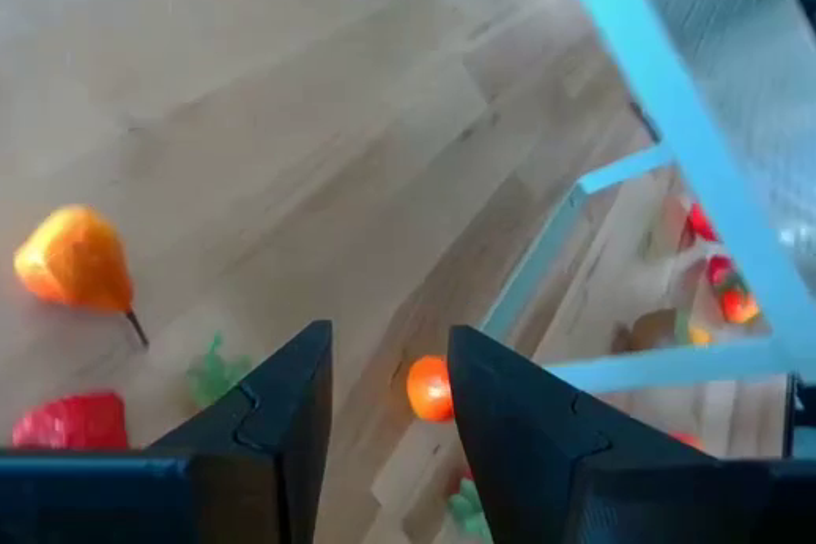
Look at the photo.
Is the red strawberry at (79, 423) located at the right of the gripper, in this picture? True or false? False.
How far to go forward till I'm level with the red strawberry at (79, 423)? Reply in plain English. About 2.6 cm along the axis.
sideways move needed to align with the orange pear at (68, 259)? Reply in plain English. 9.3 cm to the left.
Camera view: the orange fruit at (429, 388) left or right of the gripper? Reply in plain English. From what I can see, right.
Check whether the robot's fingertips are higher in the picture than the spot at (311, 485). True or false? True.
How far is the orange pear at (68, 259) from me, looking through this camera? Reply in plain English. Estimated at 15.3 cm.
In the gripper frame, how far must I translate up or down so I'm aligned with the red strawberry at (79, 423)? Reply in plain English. It's 3.9 cm down.
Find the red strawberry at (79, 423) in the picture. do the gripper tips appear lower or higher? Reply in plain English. In the picture, the gripper tips appear higher than the red strawberry at (79, 423).
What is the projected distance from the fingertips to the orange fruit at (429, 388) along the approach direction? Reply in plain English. 10.3 cm ahead.
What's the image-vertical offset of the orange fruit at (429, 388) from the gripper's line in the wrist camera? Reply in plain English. 7.7 cm down relative to the gripper axis.
